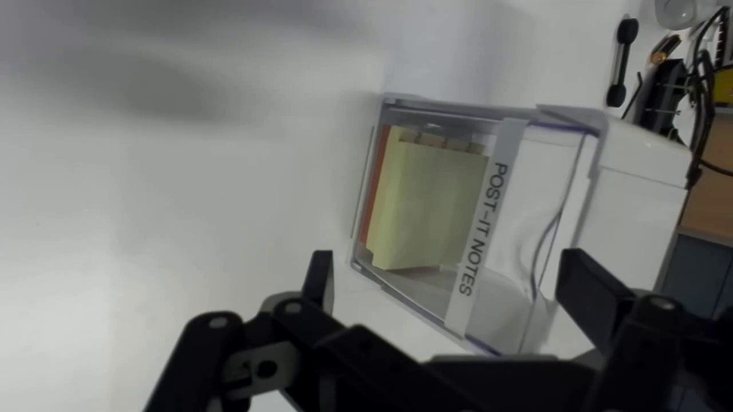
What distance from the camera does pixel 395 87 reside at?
26.1 cm

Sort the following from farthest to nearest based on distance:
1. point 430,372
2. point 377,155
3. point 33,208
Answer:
point 377,155, point 33,208, point 430,372

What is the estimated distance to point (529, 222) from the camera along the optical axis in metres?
0.172

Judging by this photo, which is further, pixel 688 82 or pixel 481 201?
pixel 688 82

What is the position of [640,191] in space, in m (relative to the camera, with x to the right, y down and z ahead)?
(0.119, -0.007, 0.185)

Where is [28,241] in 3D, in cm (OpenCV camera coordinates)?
(-13.6, 1.3, 16.8)

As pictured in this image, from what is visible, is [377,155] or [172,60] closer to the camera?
[172,60]

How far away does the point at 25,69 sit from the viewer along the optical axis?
0.153 m

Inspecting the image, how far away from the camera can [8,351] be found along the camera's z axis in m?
0.175

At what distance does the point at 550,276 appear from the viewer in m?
0.166

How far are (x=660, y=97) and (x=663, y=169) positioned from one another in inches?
14.57

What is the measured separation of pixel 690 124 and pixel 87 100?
2.342 ft

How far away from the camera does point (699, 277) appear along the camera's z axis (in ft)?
4.488

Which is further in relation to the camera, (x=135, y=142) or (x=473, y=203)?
(x=473, y=203)

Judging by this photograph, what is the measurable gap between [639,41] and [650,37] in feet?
0.084

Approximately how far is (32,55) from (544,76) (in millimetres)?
345

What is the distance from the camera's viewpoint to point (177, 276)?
210mm

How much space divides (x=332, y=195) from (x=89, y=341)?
0.461ft

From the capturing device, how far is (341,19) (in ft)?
0.739

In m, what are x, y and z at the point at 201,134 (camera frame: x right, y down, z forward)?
(-0.079, -0.035, 0.197)

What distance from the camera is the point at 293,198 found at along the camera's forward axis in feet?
0.780

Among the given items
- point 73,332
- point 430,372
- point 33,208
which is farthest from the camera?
point 73,332

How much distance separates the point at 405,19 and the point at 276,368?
0.697ft
